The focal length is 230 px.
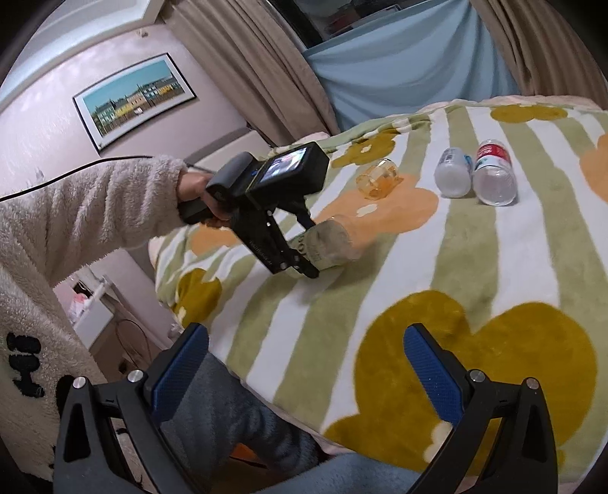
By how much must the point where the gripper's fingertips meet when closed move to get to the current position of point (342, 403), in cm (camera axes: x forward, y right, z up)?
(5.1, 3.3, -9.3)

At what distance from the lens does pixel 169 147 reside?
3.570ft

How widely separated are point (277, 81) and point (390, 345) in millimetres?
1336

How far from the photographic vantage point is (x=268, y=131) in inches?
49.68

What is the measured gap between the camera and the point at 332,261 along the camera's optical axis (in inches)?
11.00

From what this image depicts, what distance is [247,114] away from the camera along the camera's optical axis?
48.13 inches

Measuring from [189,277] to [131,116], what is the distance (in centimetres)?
117.2

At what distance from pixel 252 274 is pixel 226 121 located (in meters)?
1.319

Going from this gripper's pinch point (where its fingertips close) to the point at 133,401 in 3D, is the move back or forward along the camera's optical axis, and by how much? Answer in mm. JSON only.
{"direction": "back", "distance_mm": 79}

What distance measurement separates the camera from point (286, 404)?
8.42 inches

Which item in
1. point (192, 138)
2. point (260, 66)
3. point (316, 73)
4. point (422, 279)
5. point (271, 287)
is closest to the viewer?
point (422, 279)

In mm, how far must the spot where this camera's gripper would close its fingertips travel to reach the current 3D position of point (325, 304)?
135

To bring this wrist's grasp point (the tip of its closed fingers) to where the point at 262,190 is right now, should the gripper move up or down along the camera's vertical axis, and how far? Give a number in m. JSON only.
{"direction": "up", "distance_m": 0.108}

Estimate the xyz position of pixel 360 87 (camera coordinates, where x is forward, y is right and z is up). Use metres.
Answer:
(1.016, 0.311, 0.952)

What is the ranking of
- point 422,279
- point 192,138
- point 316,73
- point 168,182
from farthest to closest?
point 192,138, point 316,73, point 168,182, point 422,279

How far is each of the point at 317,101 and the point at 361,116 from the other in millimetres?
272

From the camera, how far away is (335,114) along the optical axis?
47.58 inches

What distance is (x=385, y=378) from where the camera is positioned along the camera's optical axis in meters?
0.168

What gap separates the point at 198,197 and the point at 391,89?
3.969 feet

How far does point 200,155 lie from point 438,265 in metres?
1.318

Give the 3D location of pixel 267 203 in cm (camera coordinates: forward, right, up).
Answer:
(24.4, -4.0, 6.0)

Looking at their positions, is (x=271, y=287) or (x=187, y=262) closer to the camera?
(x=271, y=287)

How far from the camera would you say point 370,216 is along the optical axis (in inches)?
14.44

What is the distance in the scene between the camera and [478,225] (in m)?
0.214

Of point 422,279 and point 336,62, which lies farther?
point 336,62

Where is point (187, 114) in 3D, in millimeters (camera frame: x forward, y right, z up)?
(1113, -730, 896)

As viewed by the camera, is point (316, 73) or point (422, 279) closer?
point (422, 279)
